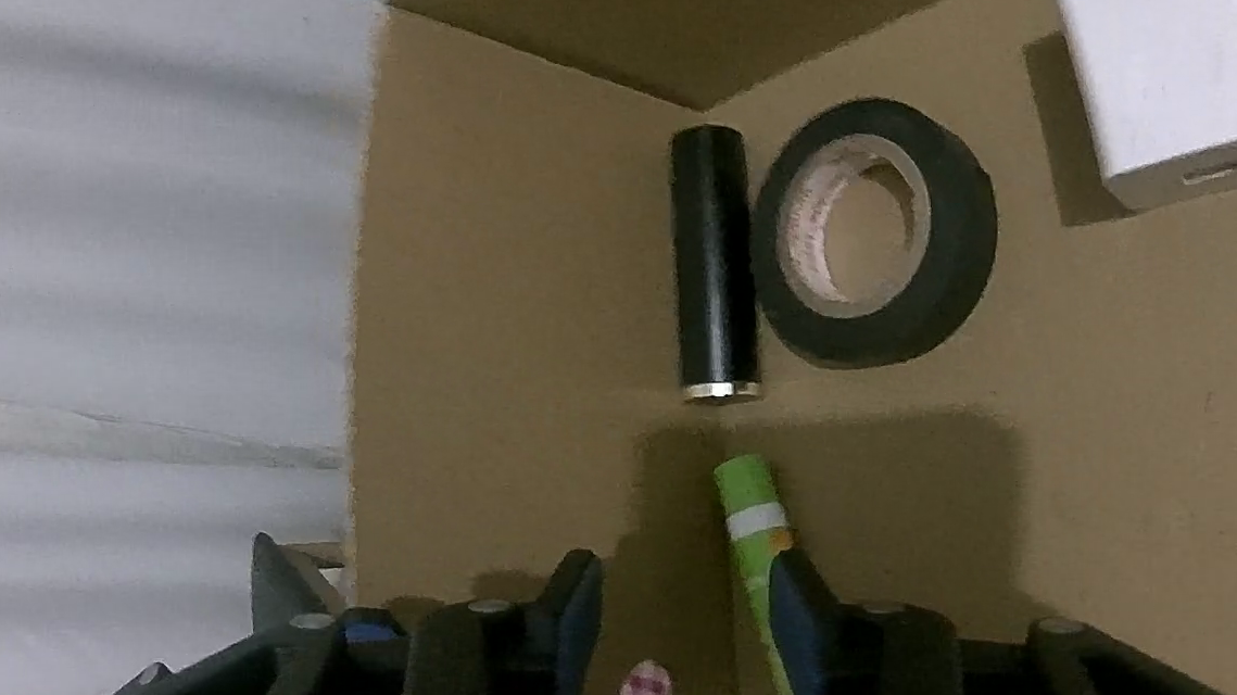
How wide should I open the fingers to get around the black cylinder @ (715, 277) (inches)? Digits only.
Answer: 0.9
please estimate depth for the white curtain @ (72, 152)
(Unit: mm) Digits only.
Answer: 796
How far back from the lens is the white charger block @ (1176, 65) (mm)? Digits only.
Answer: 133
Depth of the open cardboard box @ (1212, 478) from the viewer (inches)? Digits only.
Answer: 5.9
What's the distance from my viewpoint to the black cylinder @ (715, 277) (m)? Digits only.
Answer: 0.230
